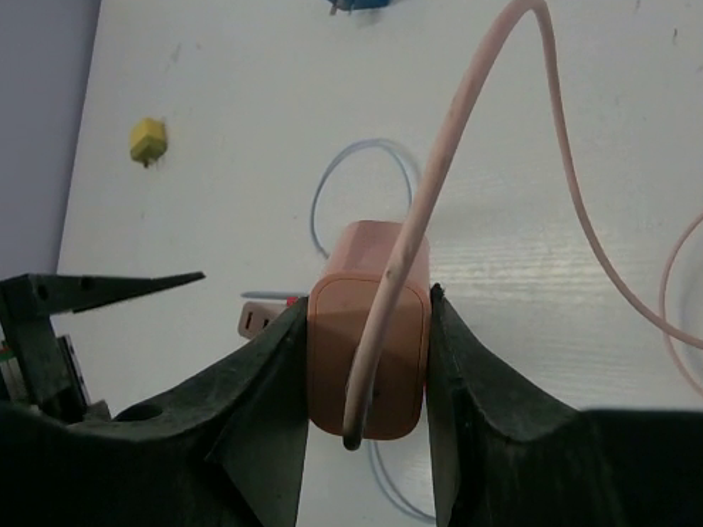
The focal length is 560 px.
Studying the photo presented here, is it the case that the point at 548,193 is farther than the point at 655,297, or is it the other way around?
the point at 548,193

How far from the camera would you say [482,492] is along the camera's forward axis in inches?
2.52

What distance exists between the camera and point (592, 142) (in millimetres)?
359

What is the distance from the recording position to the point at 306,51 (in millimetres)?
561

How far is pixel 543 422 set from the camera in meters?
0.069

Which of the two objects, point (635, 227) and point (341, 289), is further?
point (635, 227)

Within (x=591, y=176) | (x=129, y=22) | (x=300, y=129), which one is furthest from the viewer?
(x=129, y=22)

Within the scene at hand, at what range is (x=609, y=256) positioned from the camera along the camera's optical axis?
13.53 inches

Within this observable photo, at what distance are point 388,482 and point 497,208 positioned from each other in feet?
0.730

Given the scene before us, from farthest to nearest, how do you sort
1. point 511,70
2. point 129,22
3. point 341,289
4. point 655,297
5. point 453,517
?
point 129,22
point 511,70
point 655,297
point 341,289
point 453,517

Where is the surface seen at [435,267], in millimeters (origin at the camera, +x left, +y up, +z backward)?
(-65, -3, -427)

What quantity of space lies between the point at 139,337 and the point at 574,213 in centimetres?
52.5

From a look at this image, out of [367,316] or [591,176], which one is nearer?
[367,316]

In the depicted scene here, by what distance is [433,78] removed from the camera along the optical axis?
45.2 centimetres

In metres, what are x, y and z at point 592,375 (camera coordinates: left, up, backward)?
(-0.151, -0.070, -0.342)

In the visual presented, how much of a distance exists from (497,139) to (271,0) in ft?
1.142

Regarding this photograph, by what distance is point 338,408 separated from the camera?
0.131m

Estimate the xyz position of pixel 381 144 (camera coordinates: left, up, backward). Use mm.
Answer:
(-26, 104, -479)

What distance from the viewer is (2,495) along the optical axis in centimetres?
3.8

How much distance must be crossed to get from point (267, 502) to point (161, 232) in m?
0.630

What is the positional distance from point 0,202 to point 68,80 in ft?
0.726

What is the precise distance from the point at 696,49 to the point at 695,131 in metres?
0.054

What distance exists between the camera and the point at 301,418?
13.0cm
